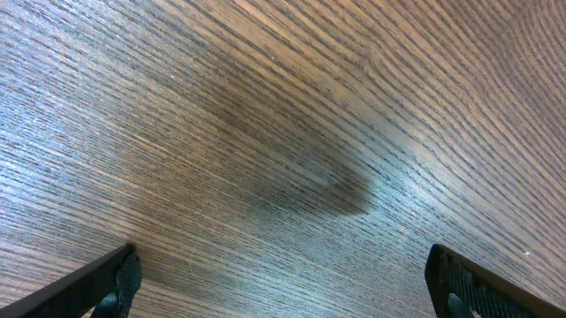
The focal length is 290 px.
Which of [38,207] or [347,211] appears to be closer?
[38,207]

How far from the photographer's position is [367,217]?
0.112 metres

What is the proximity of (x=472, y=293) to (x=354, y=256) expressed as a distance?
5.0 centimetres

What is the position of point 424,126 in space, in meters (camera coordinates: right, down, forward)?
(0.050, -0.012, 0.102)

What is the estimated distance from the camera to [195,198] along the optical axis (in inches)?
3.70

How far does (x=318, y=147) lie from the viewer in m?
0.097

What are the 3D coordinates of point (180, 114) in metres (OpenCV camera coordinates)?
(-0.030, -0.013, 0.084)

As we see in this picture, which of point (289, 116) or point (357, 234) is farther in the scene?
point (357, 234)

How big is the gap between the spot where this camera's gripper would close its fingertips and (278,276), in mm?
21

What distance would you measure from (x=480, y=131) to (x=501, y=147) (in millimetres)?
15

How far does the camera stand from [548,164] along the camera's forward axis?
0.122m

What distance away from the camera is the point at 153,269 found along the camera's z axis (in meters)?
0.100

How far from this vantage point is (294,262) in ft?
0.368

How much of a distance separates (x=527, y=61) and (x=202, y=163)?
119 mm

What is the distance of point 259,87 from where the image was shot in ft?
0.281

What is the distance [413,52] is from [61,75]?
0.102 m

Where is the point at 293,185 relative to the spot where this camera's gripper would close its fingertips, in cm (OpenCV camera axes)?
(0.4, -2.5, 0.5)

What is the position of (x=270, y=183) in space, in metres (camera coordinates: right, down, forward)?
(-0.004, 0.008, 0.098)

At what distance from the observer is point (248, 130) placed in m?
0.090

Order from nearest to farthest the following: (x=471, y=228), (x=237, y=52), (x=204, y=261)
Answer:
(x=237, y=52)
(x=204, y=261)
(x=471, y=228)

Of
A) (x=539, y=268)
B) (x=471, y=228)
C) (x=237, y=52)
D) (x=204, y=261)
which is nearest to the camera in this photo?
(x=237, y=52)

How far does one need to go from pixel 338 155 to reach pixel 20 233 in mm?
102

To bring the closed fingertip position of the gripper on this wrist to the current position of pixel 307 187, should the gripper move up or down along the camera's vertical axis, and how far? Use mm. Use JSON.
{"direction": "up", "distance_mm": 24}

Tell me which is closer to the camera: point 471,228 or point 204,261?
point 204,261

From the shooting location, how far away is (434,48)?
0.093 meters

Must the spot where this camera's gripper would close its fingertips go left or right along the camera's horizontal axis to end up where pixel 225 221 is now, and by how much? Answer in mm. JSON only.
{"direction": "left", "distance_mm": 19}

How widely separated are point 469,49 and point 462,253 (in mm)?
90
